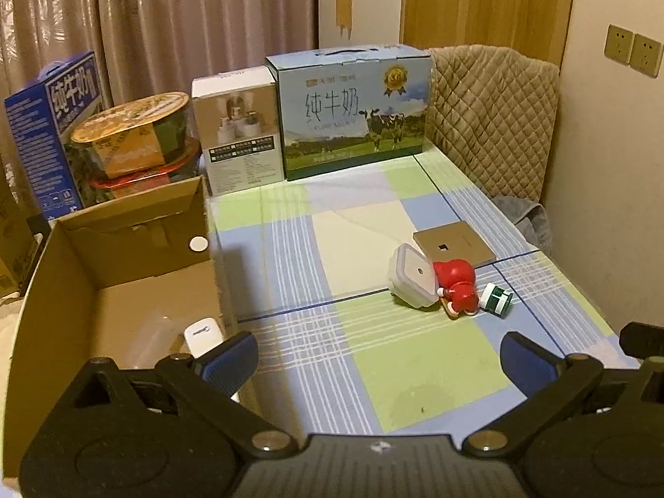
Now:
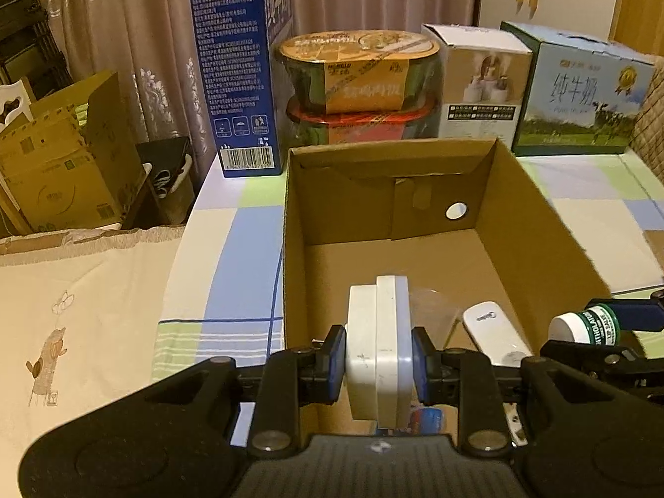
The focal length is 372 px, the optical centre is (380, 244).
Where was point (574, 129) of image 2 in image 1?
[347, 141]
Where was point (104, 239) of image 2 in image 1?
[5, 307]
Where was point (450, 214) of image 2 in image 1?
[194, 247]
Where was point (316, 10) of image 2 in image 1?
[171, 64]
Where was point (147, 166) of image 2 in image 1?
[38, 236]
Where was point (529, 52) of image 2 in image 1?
[272, 82]
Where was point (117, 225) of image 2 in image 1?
[16, 294]
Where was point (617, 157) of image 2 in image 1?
[412, 158]
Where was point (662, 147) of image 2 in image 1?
[486, 135]
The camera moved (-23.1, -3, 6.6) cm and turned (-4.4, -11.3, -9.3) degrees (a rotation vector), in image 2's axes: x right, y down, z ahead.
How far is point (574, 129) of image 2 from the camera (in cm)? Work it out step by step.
Same point in image 1: (347, 141)
Lens distortion: too large to triangulate
Depth by eye: about 54.8 cm
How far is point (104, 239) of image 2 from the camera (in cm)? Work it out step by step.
Same point in image 1: (5, 307)
Lens distortion: too large to triangulate
Depth by eye: about 78.5 cm
